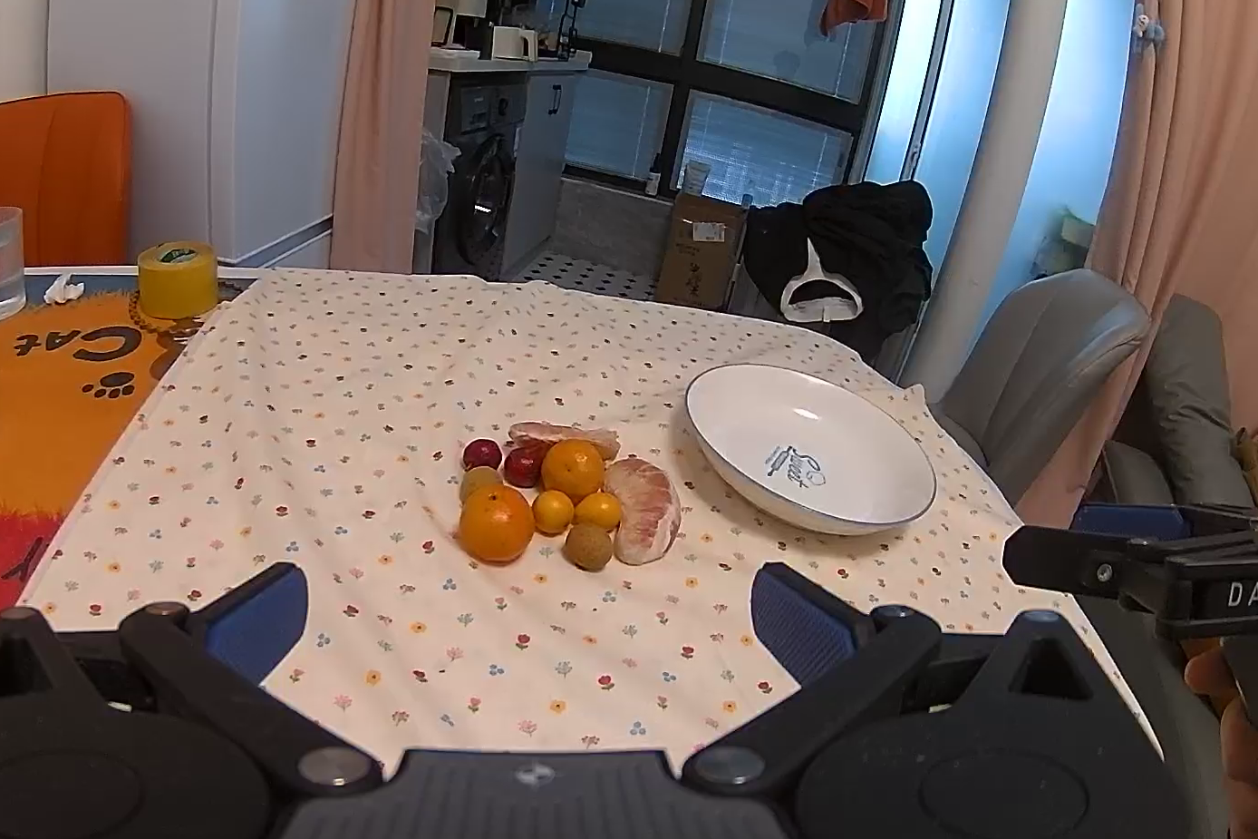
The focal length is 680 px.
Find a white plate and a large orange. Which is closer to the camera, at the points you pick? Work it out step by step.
White plate: pixel (798, 443), depth ~ 52.3 cm
Large orange: pixel (496, 524), depth ~ 36.0 cm
Depths: 36.0 < 52.3
Closer to the camera: large orange
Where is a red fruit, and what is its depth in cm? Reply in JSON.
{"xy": [481, 451], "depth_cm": 43.1}
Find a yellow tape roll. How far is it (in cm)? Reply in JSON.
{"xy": [179, 270], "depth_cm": 54.5}
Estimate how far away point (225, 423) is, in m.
0.429
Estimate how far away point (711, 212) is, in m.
2.618
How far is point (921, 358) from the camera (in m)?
1.377
